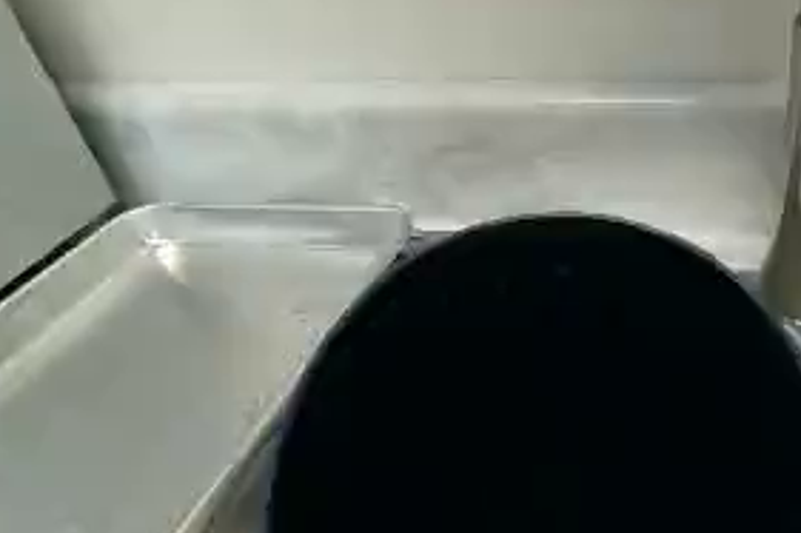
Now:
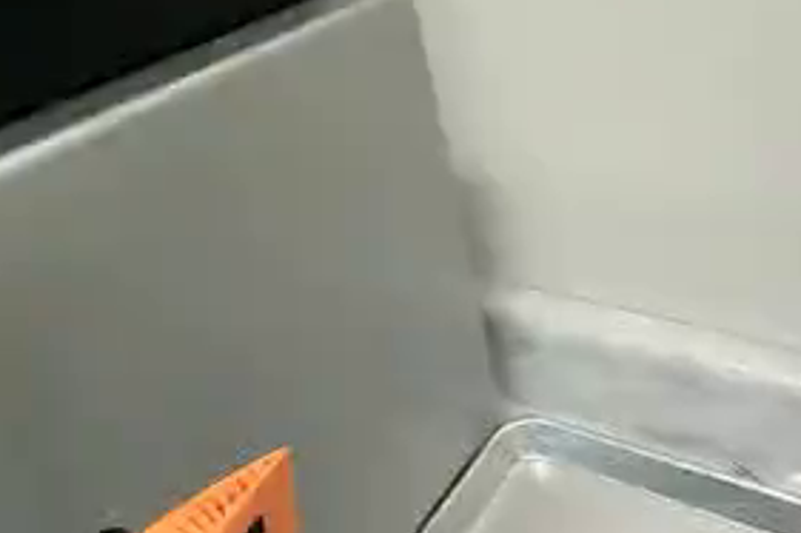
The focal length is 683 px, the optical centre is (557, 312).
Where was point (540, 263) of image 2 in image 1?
[128, 51]
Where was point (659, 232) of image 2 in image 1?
out of view
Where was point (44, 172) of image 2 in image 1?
out of view
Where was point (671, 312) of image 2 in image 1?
[255, 70]
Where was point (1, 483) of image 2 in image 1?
out of view
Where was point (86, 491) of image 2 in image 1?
out of view
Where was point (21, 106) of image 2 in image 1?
out of view
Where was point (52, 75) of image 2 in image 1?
out of view
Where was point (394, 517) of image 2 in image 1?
out of view
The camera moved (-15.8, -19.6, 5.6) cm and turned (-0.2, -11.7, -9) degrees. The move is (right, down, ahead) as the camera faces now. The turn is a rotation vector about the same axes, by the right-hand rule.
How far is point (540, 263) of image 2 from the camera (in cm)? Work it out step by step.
In image 1: (128, 51)
Lens distortion: small
Corrected for the turn = (128, 51) rotated by (0.2, 11.7, 9) degrees = (342, 24)
Parallax in y = 24 − 263 = -239 px
Pixels from centre = 24 − 312 = -288 px
Depth = (focal length × move down − pixels from centre × move ahead) ÷ parallax = (683 × (-19.6) − (-288) × 5.6) ÷ (-239) = (-13386.8 − (-1612.8)) ÷ (-239) = -11774 ÷ (-239) = 49.3 cm
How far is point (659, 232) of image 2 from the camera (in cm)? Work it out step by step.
In image 1: out of view, so can't triangulate
Depth ≈ 42.1 cm
